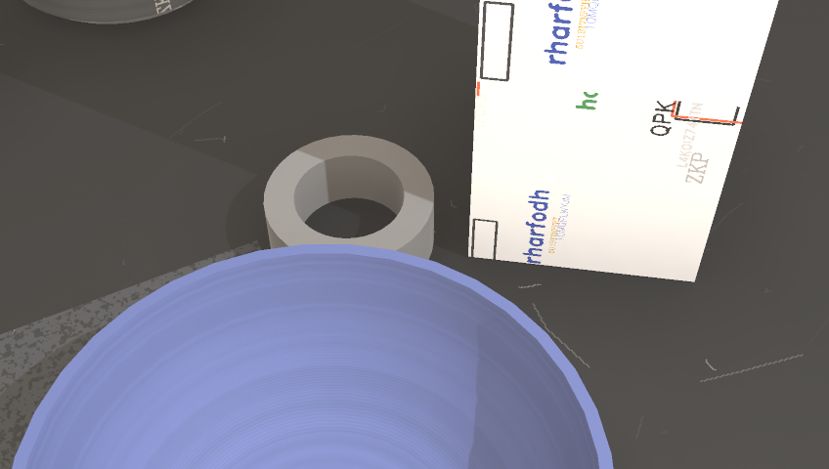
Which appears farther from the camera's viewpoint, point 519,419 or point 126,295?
point 126,295

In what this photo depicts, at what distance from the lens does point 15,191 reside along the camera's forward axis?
1.175ft

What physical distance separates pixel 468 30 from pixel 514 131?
11.8 cm

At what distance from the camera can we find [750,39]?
0.262m

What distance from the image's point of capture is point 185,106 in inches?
15.04

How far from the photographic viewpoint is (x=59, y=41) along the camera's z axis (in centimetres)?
40.3

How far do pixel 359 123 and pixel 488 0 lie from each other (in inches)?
4.64

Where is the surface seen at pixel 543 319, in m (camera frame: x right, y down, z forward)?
(0.037, 0.024, 0.325)

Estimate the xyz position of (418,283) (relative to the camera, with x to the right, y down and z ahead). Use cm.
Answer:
(0.1, 1.2, 28.2)

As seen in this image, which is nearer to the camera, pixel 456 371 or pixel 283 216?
pixel 456 371

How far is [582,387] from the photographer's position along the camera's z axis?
25.7 centimetres

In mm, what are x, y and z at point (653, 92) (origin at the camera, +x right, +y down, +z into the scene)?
(58, -35, 279)

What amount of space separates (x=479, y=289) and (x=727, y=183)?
121 mm

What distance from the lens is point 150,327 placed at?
0.275m

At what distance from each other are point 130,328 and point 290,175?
8.2cm

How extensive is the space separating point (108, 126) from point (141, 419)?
131 mm

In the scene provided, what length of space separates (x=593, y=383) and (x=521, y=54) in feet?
0.309

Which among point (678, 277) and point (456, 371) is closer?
point (456, 371)

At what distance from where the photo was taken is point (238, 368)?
292 millimetres

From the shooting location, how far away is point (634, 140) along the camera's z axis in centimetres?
29.2

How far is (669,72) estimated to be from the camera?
27.4 centimetres
